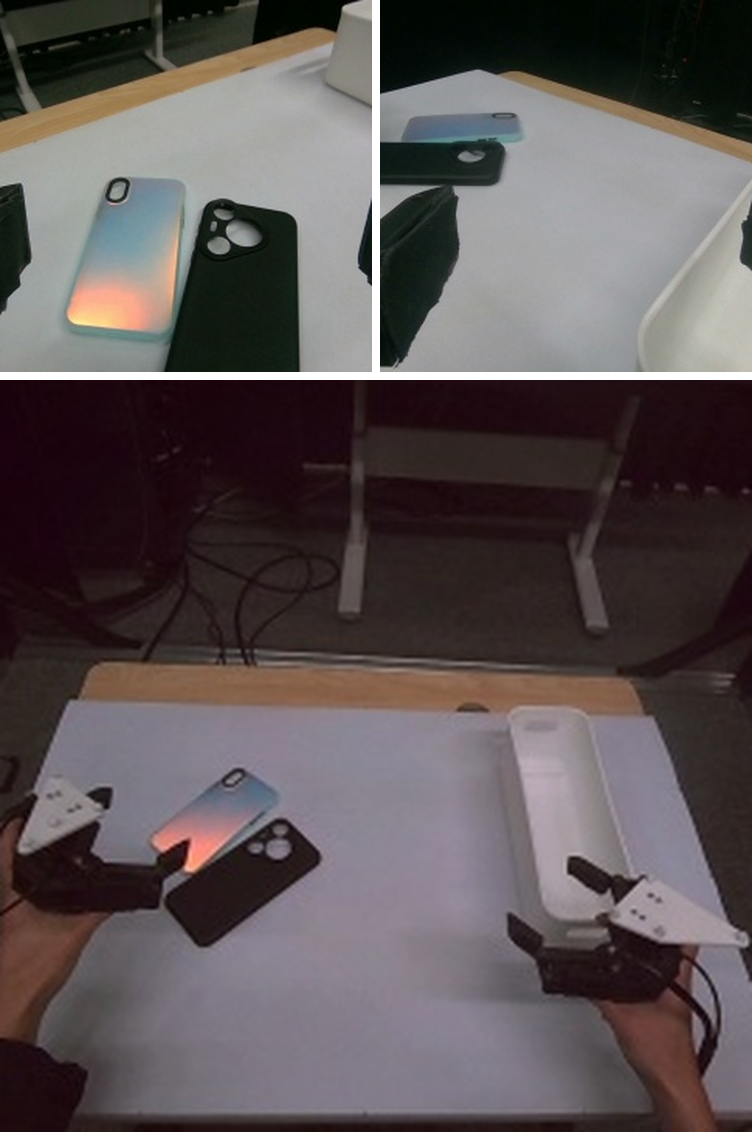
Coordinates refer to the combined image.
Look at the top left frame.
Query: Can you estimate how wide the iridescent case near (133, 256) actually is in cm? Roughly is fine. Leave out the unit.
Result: 7
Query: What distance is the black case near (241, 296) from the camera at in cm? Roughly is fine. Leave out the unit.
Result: 23
